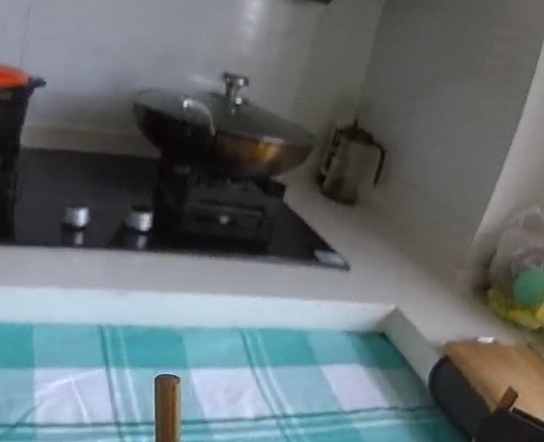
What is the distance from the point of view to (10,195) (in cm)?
66.0

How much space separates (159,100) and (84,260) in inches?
12.44

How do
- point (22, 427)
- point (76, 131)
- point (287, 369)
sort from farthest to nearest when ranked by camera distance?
1. point (76, 131)
2. point (287, 369)
3. point (22, 427)

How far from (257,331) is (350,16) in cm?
85.0

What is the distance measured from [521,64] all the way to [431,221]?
1.212ft

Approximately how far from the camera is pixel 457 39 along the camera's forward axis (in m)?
0.948

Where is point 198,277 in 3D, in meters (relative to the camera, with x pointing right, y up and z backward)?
(-0.092, -0.071, -0.617)

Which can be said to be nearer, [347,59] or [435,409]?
[435,409]

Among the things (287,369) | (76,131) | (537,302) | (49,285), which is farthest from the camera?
(76,131)

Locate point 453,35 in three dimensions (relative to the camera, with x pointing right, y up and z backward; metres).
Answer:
(0.391, 0.404, -0.956)

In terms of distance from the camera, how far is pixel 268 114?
0.851 m

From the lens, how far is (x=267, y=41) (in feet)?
3.574

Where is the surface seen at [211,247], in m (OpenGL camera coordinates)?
(-0.085, -0.037, -0.703)

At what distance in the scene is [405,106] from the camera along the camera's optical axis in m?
1.076

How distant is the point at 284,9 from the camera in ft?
3.522

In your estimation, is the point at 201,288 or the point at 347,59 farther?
the point at 347,59

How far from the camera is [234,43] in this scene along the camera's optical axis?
1062 millimetres

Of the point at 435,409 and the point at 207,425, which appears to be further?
the point at 435,409

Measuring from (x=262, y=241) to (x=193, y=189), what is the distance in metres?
0.138

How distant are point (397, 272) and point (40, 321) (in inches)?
23.56

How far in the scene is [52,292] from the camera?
1.641ft

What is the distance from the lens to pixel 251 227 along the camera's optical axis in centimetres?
82.0

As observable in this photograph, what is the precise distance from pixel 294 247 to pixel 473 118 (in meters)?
0.455
